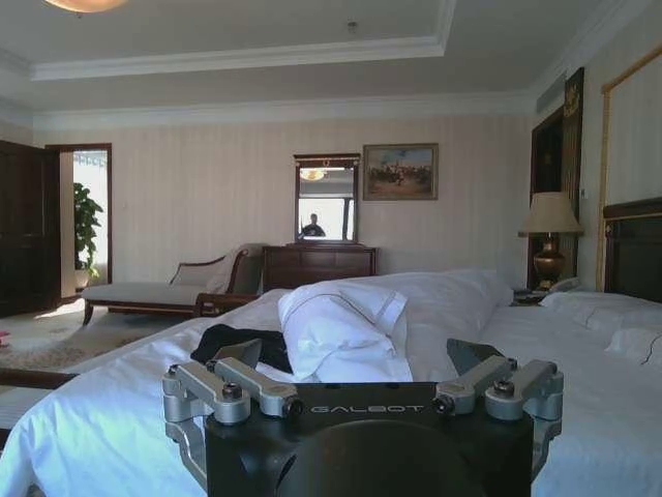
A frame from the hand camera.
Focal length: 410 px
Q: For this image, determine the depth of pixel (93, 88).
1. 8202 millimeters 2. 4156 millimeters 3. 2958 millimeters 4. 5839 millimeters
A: 2
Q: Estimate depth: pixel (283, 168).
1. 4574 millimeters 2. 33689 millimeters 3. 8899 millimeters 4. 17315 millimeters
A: 1
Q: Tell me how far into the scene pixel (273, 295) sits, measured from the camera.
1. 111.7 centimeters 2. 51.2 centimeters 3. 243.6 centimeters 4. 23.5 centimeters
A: 3
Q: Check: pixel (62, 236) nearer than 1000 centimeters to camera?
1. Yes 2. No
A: 1
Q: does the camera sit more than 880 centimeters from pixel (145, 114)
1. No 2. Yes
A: 1
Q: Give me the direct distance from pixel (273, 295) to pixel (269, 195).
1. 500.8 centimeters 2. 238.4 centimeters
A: 2
